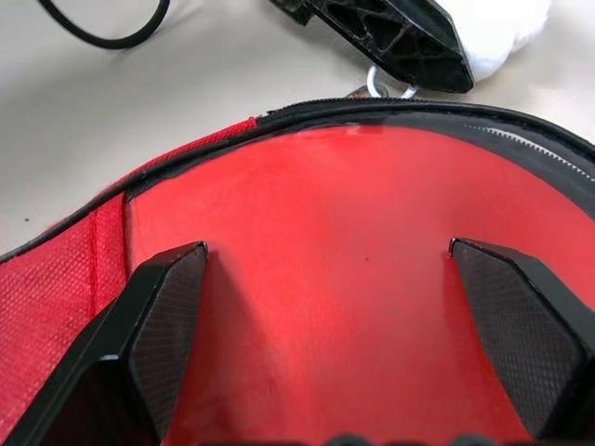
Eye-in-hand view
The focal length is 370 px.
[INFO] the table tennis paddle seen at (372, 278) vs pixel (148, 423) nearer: Pixel (148, 423).
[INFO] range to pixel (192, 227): 105 mm.
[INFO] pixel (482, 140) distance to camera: 119 mm.
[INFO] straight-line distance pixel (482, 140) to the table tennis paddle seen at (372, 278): 61 mm.
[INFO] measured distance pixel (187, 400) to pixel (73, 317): 35 mm.
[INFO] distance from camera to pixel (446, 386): 85 mm.
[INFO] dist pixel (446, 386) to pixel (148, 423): 65 mm.
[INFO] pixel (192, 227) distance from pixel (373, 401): 65 mm.
